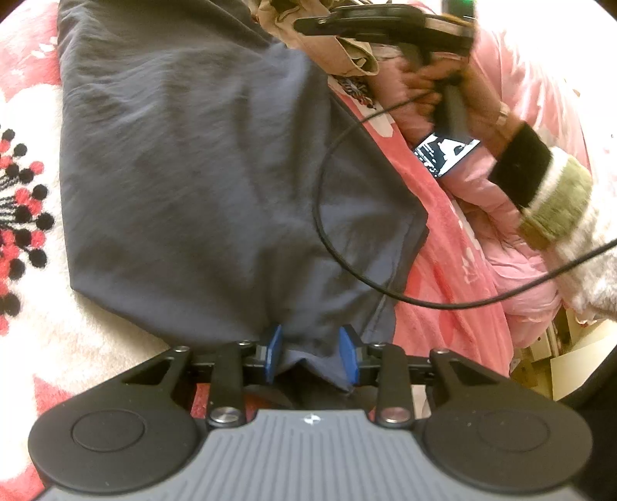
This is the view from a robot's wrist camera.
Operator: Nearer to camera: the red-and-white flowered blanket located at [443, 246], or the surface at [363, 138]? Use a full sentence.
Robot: In the comparison between the red-and-white flowered blanket located at [443, 246] and the surface at [363, 138], the closer to the camera is the surface at [363, 138].
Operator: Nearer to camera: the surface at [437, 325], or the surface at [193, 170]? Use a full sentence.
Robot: In the comparison between the surface at [437, 325] and the surface at [193, 170], the closer to the camera is the surface at [193, 170].
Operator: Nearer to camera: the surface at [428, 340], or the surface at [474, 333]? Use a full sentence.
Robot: In the comparison between the surface at [428, 340] and the surface at [474, 333], the closer to the camera is the surface at [428, 340].
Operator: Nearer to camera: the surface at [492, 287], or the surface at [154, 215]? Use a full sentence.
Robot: In the comparison between the surface at [492, 287] and the surface at [154, 215], the closer to the camera is the surface at [154, 215].
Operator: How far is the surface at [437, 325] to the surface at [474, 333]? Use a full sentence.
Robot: The vector from the surface at [437, 325] to the surface at [474, 333] has a length of 0.109 m.
